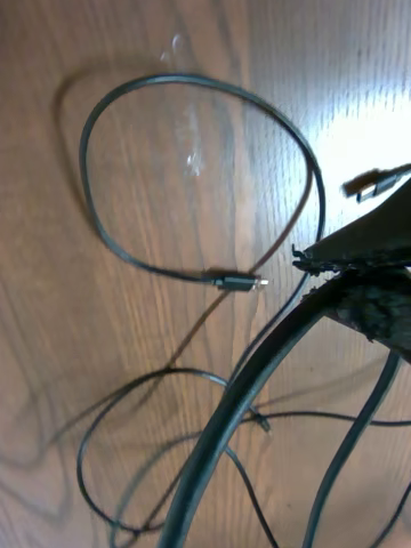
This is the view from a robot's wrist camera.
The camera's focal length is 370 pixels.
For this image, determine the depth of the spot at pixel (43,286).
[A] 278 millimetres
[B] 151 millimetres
A
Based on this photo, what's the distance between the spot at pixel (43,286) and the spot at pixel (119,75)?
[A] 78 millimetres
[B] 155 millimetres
B
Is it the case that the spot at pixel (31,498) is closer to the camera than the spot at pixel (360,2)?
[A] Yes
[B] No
B
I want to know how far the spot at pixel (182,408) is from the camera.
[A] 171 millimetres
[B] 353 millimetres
B
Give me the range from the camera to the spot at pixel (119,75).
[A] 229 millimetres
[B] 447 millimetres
A
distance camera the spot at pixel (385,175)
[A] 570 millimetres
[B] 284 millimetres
B
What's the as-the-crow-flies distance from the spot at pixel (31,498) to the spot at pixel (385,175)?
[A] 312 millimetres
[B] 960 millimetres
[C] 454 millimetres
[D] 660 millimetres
C
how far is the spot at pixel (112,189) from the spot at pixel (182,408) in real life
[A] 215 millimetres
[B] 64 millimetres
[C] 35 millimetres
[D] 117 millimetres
A
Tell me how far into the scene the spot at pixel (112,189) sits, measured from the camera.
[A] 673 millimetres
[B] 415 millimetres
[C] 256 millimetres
C
